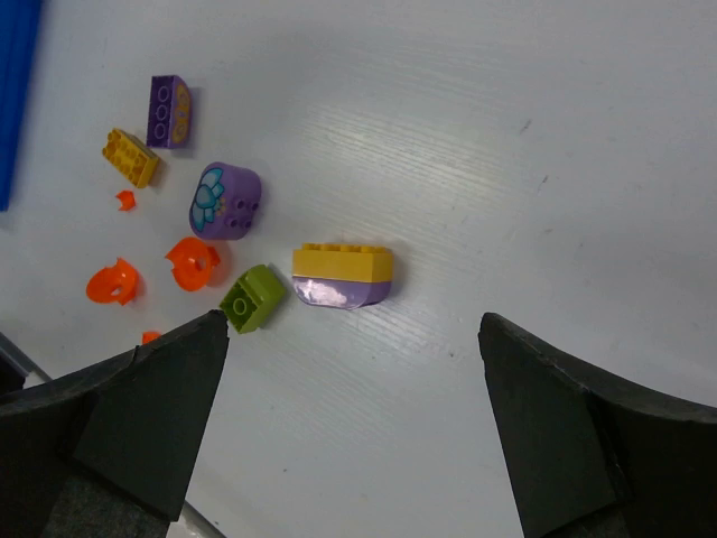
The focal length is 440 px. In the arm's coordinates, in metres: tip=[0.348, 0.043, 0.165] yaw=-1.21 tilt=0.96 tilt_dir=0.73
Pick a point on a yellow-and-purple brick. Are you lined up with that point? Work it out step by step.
Yellow-and-purple brick: at (342, 275)
Where the gripper would land if lowered vertically: (470, 295)
Gap right in the picture ≈ -0.078 m
Gap up in the picture ≈ 0.012 m
Picture right, in the arm's axes = (cos(yaw), sin(yaw)) = (cos(-1.21), sin(-1.21)) = (0.353, -0.936)
Picture up, in the arm's axes = (-sin(yaw), cos(yaw)) = (0.936, 0.353)
Move = gap right · picture right + gap up · picture up = -0.078 · (0.353, -0.936) + 0.012 · (0.936, 0.353) = (-0.016, 0.077) m
Goal = tip + move = (0.348, 0.043) + (-0.016, 0.077) = (0.332, 0.120) m
Distance to move = √((-0.016)² + 0.077²) = 0.079 m
Lined up (within 0.02 m)? 0.079 ≥ 0.02, so no
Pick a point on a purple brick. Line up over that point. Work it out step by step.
Purple brick: at (169, 110)
Where the gripper would land if lowered vertically: (470, 295)
Gap right in the picture ≈ -0.259 m
Gap up in the picture ≈ 0.154 m
Picture right, in the arm's axes = (cos(yaw), sin(yaw)) = (cos(-1.21), sin(-1.21)) = (0.353, -0.936)
Picture up, in the arm's axes = (-sin(yaw), cos(yaw)) = (0.936, 0.353)
Move = gap right · picture right + gap up · picture up = -0.259 · (0.353, -0.936) + 0.154 · (0.936, 0.353) = (0.053, 0.297) m
Goal = tip + move = (0.348, 0.043) + (0.053, 0.297) = (0.401, 0.340) m
Distance to move = √(0.053² + 0.297²) = 0.302 m
Lined up before the move (within 0.02 m)? 0.302 ≥ 0.02, so no
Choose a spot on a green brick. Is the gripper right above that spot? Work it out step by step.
Green brick: at (252, 298)
Where the gripper would land if lowered vertically: (470, 295)
Gap right in the picture ≈ -0.161 m
Gap up in the picture ≈ -0.007 m
Picture right, in the arm's axes = (cos(yaw), sin(yaw)) = (cos(-1.21), sin(-1.21)) = (0.353, -0.936)
Picture up, in the arm's axes = (-sin(yaw), cos(yaw)) = (0.936, 0.353)
Move = gap right · picture right + gap up · picture up = -0.161 · (0.353, -0.936) + (-0.007) · (0.936, 0.353) = (-0.063, 0.148) m
Goal = tip + move = (0.348, 0.043) + (-0.063, 0.148) = (0.285, 0.191) m
Distance to move = √((-0.063)² + 0.148²) = 0.161 m
Lined up (within 0.02 m)? 0.161 ≥ 0.02, so no
